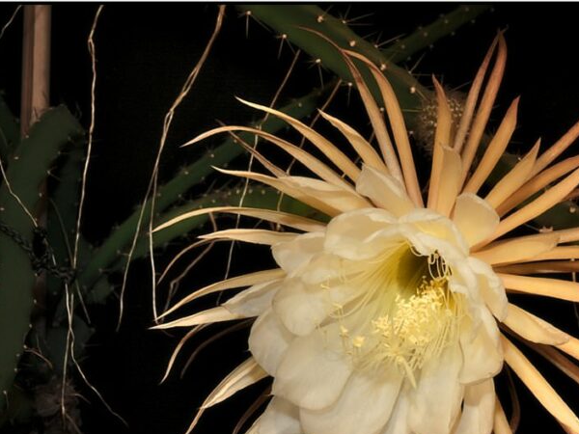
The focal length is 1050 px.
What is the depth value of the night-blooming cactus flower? 522 mm or so.
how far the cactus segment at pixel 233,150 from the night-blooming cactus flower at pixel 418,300 I'd say 176 mm.
